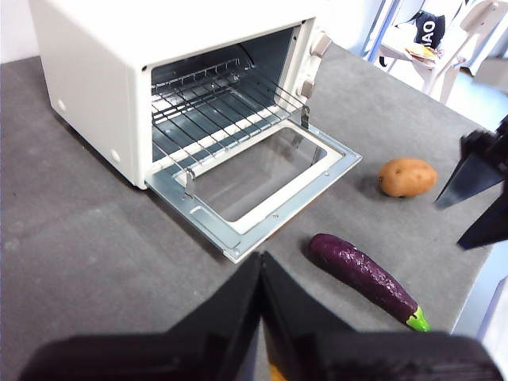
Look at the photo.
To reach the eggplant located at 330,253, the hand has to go right.
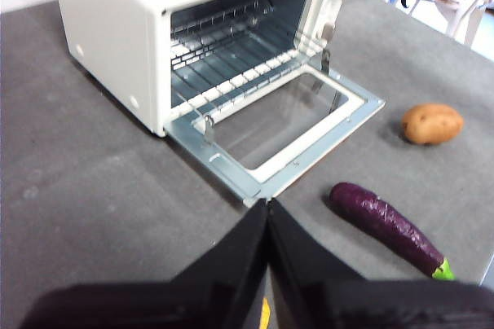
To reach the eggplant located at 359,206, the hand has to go right.
